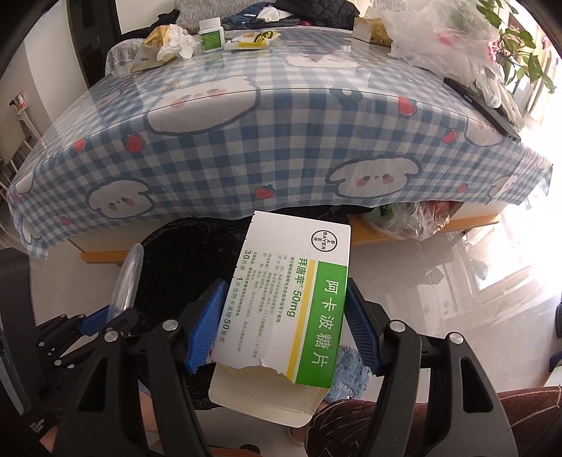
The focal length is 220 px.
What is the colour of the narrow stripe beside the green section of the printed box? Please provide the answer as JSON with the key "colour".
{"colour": "yellow"}
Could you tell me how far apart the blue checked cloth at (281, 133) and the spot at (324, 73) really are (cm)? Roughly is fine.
9 cm
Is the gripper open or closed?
Open, around an object
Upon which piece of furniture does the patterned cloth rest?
The patterned cloth is on the table.
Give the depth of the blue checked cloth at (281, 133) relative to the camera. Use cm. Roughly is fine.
18 cm
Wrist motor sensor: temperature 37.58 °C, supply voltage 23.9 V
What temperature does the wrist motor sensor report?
37.58 °C
